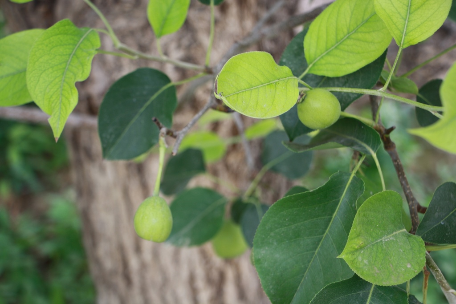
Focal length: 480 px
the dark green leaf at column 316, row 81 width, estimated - 5.5 cm
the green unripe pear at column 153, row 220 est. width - 2.3 cm
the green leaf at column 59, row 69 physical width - 3.5 cm
